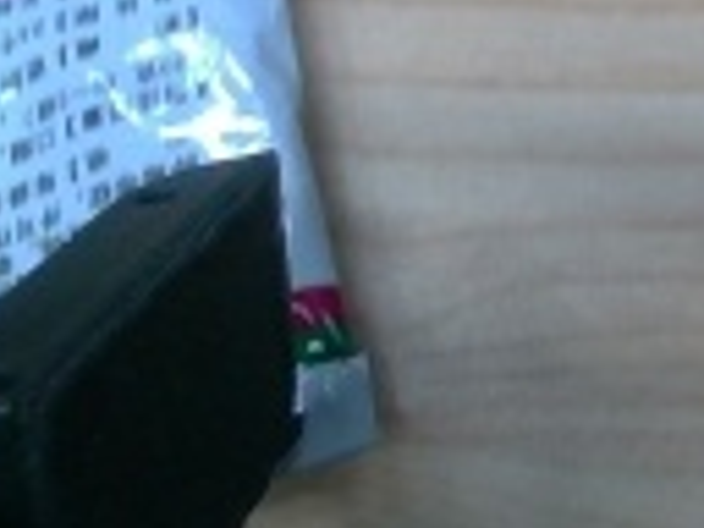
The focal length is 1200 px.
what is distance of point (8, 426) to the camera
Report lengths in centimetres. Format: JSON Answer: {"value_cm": 6.7}
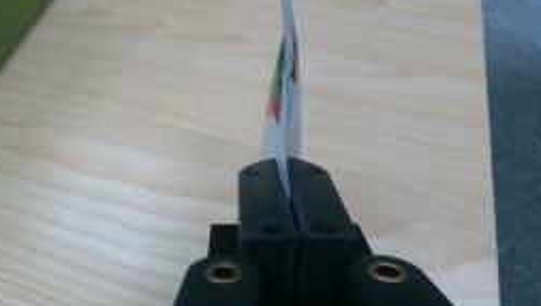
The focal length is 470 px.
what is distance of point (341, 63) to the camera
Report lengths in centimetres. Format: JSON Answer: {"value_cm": 27.1}
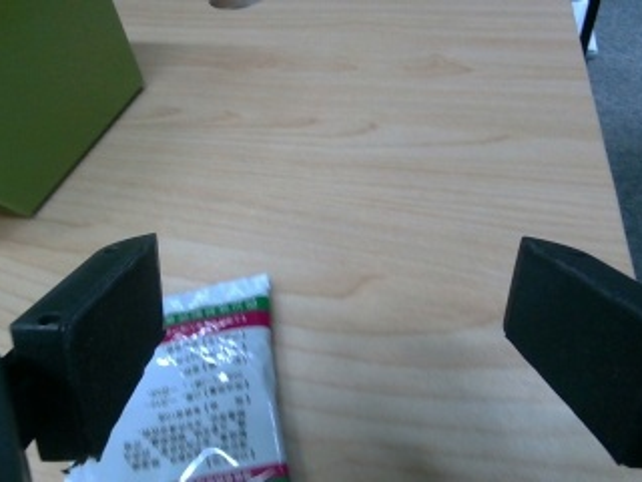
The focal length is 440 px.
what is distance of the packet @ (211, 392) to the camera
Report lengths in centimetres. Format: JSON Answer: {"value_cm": 13.5}
